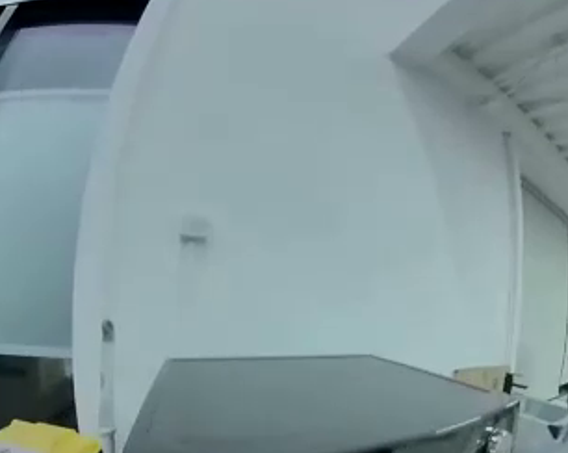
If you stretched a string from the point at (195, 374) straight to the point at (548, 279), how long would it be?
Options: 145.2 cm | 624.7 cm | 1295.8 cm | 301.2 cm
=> 301.2 cm
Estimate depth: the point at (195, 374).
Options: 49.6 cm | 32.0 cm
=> 49.6 cm
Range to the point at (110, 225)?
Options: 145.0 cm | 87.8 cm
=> 87.8 cm
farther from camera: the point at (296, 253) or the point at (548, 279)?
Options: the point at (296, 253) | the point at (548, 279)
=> the point at (548, 279)
